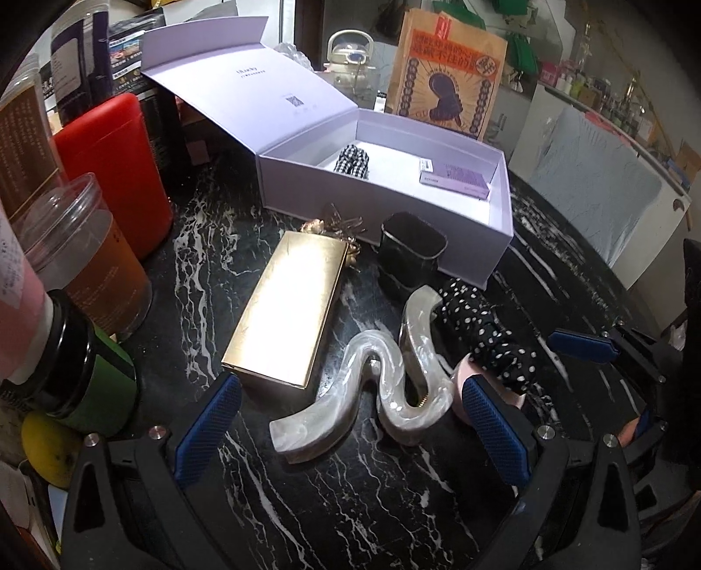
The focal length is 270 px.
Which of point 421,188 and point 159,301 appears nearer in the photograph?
point 159,301

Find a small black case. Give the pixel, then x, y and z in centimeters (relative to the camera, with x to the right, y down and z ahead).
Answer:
(410, 254), at (3.9, -2.7, 17.1)

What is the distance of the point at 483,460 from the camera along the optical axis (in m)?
0.128

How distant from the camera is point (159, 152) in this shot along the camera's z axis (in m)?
0.237

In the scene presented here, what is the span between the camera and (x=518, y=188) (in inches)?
13.71

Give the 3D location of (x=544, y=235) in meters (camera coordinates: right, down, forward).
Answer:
(0.253, -0.079, 0.275)

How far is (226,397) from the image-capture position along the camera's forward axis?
9.2 centimetres

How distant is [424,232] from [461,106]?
29.4 cm

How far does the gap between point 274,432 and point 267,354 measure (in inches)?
1.48

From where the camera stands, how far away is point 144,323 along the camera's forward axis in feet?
0.542

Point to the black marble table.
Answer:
(350, 504)

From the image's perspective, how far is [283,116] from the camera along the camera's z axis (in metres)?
0.237

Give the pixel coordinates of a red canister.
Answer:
(118,167)

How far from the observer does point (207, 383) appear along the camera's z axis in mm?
147

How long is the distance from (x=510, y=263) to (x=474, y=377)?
0.183 metres

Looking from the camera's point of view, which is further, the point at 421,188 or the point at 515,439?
the point at 421,188

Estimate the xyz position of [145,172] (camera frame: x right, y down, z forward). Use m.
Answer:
(-0.178, -0.108, 0.165)

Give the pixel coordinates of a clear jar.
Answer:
(88, 254)

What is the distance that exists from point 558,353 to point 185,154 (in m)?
0.488

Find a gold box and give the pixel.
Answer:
(288, 307)

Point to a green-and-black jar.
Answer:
(88, 382)

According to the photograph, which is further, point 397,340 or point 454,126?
point 454,126

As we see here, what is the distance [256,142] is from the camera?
0.209 m
